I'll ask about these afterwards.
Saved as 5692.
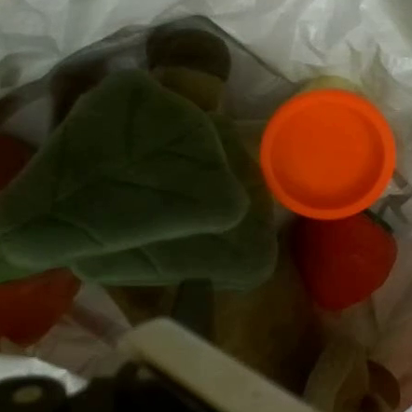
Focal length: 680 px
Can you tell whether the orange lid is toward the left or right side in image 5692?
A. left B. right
B. right
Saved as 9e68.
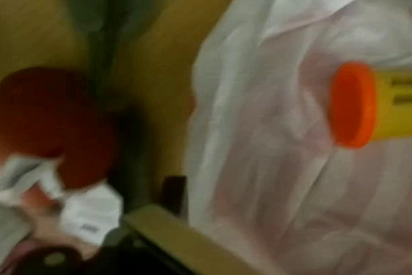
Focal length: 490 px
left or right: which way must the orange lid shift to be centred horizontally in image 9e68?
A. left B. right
A. left
